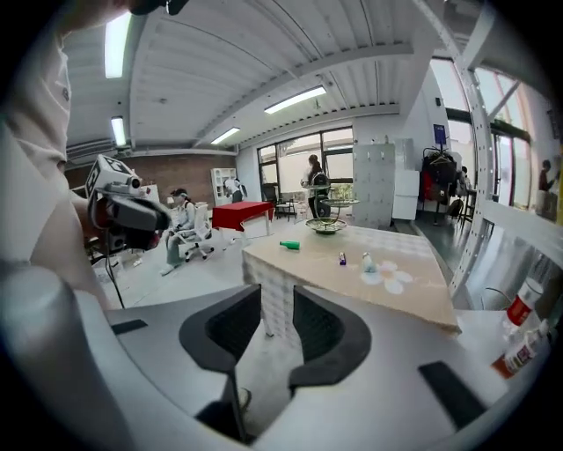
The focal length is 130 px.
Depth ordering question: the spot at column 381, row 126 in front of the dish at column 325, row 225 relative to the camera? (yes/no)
no
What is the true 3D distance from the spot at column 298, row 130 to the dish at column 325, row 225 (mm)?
3949 mm
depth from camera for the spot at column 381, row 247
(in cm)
Roughly 51.5 cm from the viewpoint.
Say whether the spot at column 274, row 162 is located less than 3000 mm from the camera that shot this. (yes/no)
no
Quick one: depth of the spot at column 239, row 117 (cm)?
It's roughly 284.2 cm from the lens.
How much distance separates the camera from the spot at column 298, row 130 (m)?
Estimated at 3.569 m.
